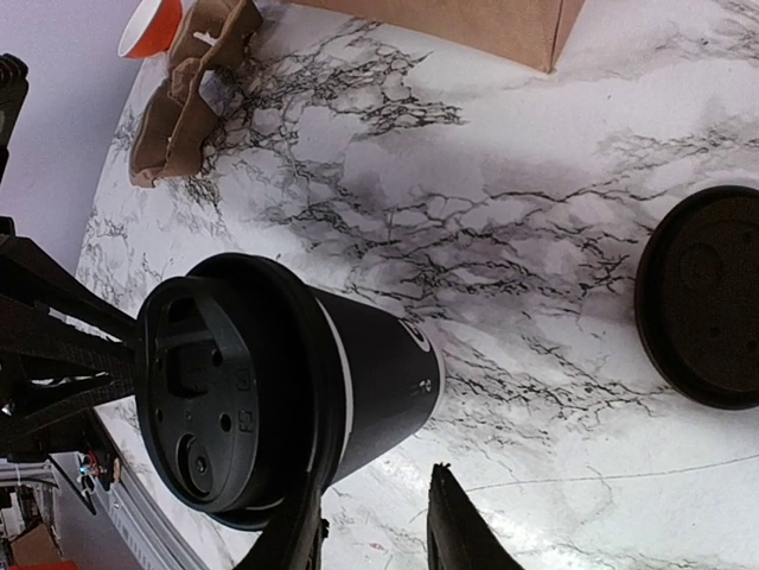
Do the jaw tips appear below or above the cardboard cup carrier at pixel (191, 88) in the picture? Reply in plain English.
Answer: The jaw tips appear below the cardboard cup carrier at pixel (191, 88) in the picture.
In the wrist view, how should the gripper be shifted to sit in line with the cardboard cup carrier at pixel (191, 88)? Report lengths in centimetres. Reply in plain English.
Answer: Approximately 14.8 cm left and 10.4 cm up.
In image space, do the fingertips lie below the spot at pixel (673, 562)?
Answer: No.
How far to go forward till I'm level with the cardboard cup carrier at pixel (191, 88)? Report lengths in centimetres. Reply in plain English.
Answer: The cardboard cup carrier at pixel (191, 88): 27.4 cm.
